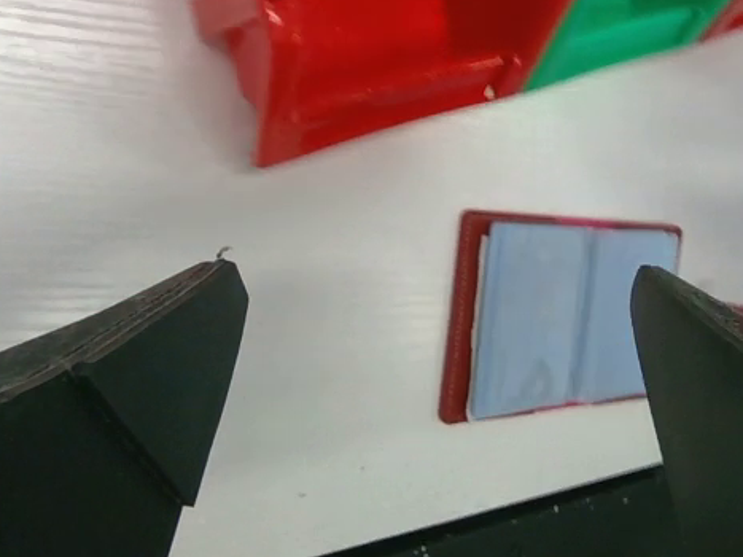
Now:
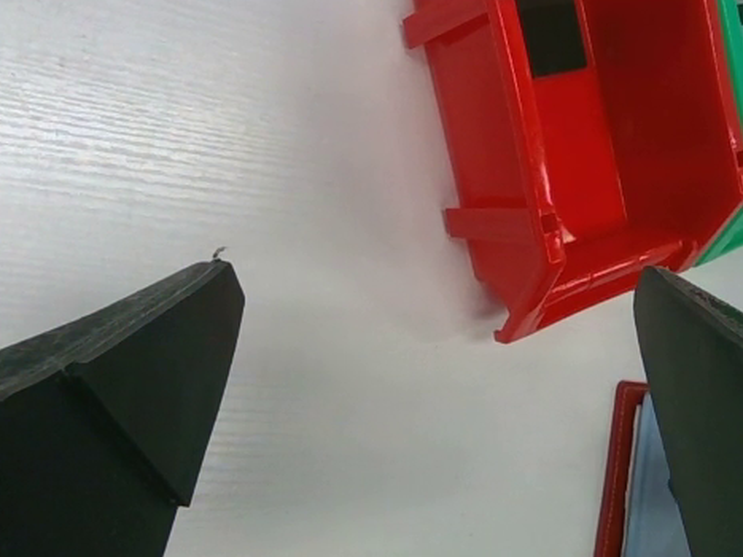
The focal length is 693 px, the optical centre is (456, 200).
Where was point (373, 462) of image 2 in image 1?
hidden
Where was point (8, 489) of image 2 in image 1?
on the gripper
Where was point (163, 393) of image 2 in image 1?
on the gripper
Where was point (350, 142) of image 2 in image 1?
out of view
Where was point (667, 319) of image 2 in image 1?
on the gripper
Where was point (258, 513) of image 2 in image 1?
out of view
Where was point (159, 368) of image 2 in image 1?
on the gripper
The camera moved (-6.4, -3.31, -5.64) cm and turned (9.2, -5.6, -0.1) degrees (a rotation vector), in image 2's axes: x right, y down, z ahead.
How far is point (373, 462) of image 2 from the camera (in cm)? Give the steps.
In image 1: hidden, so can't triangulate
Depth ≈ 30.4 cm
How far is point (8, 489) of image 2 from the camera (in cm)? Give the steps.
In image 1: it moves with the camera, so can't triangulate
Depth ≈ 7.5 cm
